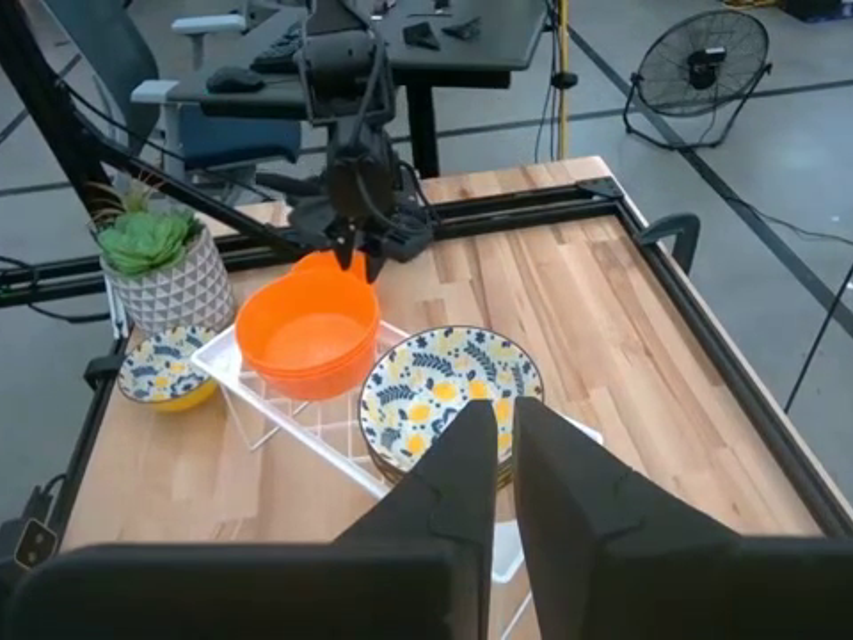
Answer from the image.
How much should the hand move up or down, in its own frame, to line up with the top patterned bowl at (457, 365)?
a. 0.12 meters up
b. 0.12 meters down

b.

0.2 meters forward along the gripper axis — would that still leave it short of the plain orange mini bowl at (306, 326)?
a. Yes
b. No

a.

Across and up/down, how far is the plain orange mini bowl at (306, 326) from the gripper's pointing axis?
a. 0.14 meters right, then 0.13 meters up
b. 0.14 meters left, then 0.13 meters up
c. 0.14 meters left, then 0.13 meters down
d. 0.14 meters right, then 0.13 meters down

c.

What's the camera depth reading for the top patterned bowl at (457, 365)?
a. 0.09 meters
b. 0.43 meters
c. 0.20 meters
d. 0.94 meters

b.

